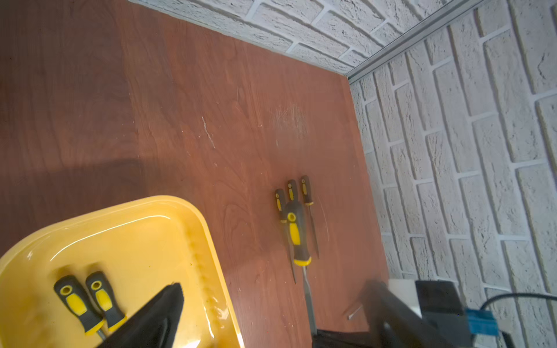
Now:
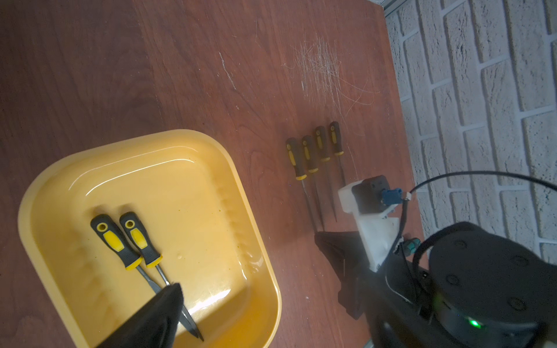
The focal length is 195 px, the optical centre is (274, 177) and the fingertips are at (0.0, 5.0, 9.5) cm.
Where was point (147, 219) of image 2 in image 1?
[114, 277]
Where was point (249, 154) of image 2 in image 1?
[224, 207]
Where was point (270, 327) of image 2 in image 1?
out of view
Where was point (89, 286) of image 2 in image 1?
out of view
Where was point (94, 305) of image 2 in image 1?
out of view
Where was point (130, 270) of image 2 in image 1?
[89, 335]
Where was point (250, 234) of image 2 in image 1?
[218, 289]
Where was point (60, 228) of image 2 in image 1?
[21, 294]
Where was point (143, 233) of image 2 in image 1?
[109, 294]
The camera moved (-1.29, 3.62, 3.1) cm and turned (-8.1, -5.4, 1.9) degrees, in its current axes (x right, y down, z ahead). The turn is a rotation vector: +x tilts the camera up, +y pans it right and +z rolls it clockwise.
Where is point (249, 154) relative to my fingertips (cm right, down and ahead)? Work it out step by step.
Match in image 1: (224, 207)
Lens distortion: small, but non-square pixels can throw off triangulation
Depth by eye ≈ 29.9 cm
Right of the camera = (x − centre x) × depth ÷ focal length = (249 − 274) × 29.9 ÷ 195 = -3.8 cm
Down from the camera = (y − centre y) × depth ÷ focal length = (154 − 177) × 29.9 ÷ 195 = -3.5 cm
From the fingertips = (right, down, depth) − fingertips = (-3.8, -3.5, 29.9) − (0.0, 5.0, 9.5) = (-3.8, -8.5, 20.4) cm
Between the fingers? no
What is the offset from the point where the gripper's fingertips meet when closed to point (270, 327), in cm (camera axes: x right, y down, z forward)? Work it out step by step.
Match in image 1: out of view, so can't triangulate
Depth by eye ≈ 22.6 cm
Right of the camera ≈ -0.5 cm
Down from the camera ≈ 16.3 cm
From the fingertips = (right, down, depth) − fingertips = (-0.5, 16.3, 22.6) − (0.0, 5.0, 9.5) = (-0.5, 11.3, 13.1) cm
Between the fingers? no
